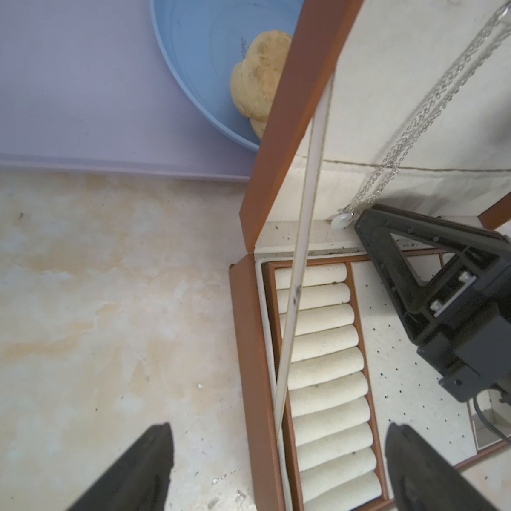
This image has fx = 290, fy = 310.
distance from fingertips to the small pendant	5.2 in.
required vertical fingertip shift to the blue plate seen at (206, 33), wrist frame	Up: 5.7 in.
fingertip approach offset of the blue plate	9.2 in.
side shift to align with the blue plate	Left: 2.1 in.
